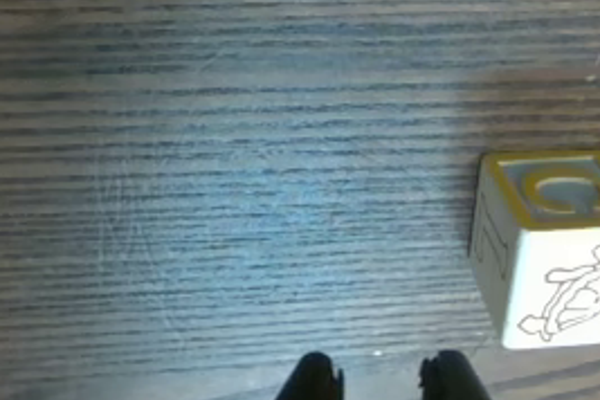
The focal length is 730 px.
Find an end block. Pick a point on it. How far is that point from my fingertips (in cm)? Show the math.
Where the fingertips would meet: pixel (363, 392), depth ≈ 9.5 cm
End block: pixel (562, 246), depth ≈ 13.8 cm
Forward = object depth - fingertip depth = 13.8 - 9.5 = 4.3 cm
Right of the fingertips ≈ 3.7 cm
Down from the fingertips ≈ -1.3 cm
Total distance = sqrt(forward^2 + right^2 + down^2) = sqrt(4.3^2 + 3.7^2 + (-1.3)^2) = 5.8 cm
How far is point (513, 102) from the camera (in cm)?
15.6
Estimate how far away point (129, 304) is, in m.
0.168
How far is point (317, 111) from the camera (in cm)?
15.1
